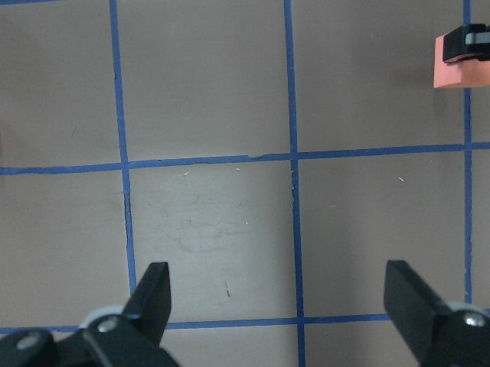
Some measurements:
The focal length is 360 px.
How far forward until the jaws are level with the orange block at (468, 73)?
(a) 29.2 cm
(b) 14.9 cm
a
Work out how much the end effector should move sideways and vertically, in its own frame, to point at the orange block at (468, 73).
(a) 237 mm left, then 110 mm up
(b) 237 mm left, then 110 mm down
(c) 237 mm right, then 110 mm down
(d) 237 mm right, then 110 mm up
d
